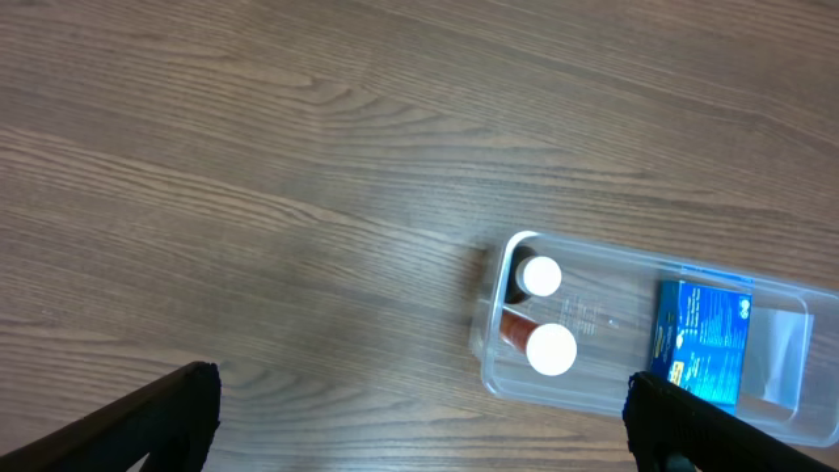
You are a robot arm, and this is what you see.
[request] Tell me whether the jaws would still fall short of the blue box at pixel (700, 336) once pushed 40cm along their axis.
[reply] No.
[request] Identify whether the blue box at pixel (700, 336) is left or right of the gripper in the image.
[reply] My answer: right.
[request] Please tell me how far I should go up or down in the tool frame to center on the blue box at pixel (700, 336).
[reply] It's 19.5cm down.
